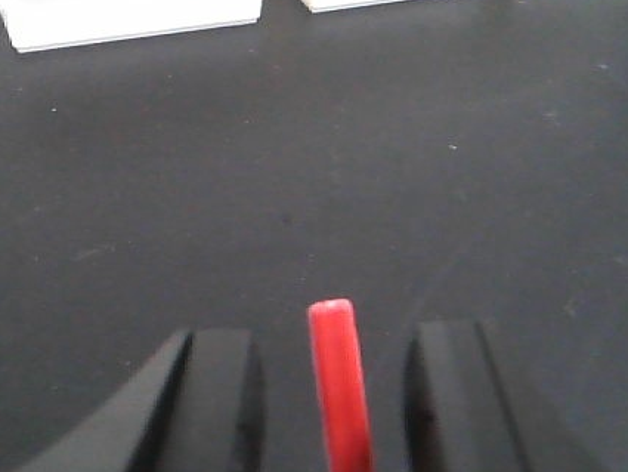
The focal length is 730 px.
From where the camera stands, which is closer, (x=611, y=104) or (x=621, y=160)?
(x=621, y=160)

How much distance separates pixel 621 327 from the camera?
0.897ft

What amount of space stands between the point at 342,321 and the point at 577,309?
0.643ft

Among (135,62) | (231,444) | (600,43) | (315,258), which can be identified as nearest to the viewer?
(231,444)

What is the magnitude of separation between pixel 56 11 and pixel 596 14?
1.078 ft

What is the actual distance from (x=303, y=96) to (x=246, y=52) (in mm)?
48

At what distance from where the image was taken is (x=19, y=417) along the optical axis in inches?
8.84

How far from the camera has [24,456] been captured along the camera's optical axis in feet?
0.713

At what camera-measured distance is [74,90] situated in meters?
0.344

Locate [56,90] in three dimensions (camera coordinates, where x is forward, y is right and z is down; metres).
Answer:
(0.342, -0.120, -0.068)

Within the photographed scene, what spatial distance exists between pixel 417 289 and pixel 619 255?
0.302ft

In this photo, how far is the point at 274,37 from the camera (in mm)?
398

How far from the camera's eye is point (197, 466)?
0.080 metres

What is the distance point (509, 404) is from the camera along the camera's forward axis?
0.090 metres

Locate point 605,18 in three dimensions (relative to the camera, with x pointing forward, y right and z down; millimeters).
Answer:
(459, 188, -140)

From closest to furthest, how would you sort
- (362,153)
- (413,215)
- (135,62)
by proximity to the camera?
(413,215), (362,153), (135,62)

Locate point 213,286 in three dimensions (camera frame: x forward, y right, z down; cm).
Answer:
(26.8, -3.6, 1.8)

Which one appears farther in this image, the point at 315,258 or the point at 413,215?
the point at 413,215

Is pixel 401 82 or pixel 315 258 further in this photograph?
pixel 401 82

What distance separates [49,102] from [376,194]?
0.155m

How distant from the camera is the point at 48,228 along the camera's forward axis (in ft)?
0.919

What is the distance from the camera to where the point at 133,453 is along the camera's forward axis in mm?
78
